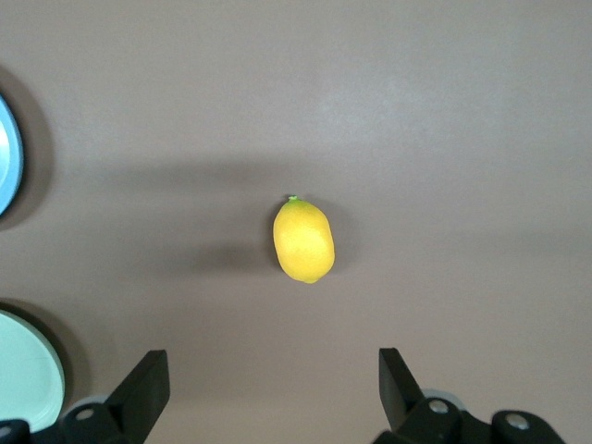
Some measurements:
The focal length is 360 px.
- depth reading for the yellow lemon seen at (302,241): 0.344 metres
- distance camera to the mint plate seen at (27,379): 0.438 metres
- gripper opening for the yellow lemon seen at (302,241): 0.059 metres
- longest extent of the yellow lemon seen at (302,241): 0.092 metres
- the mint plate seen at (27,379) to the yellow lemon seen at (302,241) dist: 0.393 metres
